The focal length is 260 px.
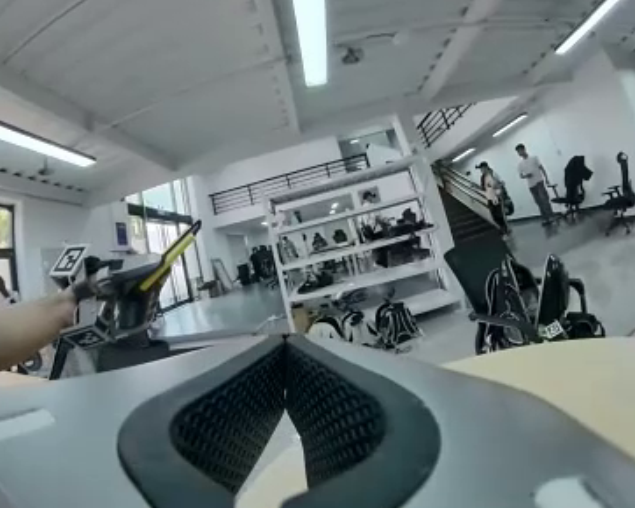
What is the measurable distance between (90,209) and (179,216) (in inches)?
65.76

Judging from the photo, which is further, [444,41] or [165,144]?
[165,144]

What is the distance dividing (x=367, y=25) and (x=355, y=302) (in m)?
3.05

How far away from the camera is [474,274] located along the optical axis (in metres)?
1.34

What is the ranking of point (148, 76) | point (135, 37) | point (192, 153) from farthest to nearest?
point (192, 153), point (148, 76), point (135, 37)

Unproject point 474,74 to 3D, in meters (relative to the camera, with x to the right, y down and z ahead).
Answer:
(2.321, -2.430, 2.978)

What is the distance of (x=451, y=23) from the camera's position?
1826 mm

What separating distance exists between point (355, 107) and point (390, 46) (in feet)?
3.94

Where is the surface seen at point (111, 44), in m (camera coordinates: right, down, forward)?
(-1.441, -1.435, 1.158)

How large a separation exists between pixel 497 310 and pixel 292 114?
8.987ft

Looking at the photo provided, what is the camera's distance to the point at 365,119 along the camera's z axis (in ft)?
10.93

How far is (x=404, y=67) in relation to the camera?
2.58 m

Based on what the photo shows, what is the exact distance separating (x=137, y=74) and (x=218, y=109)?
1040mm

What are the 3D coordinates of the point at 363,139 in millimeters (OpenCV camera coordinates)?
(1056, -2460, 5377)

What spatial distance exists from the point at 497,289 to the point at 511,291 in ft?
0.22

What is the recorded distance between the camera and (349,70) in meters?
2.43

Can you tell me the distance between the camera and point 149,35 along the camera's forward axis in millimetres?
1239

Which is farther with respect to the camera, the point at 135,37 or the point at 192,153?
the point at 192,153

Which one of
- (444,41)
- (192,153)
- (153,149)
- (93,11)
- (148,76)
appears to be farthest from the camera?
(192,153)

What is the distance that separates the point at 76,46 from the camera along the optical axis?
1.02 metres

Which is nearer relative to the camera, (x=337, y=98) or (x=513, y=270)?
(x=513, y=270)

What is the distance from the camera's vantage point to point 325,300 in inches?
147.65

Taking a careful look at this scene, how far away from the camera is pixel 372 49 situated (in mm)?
2140
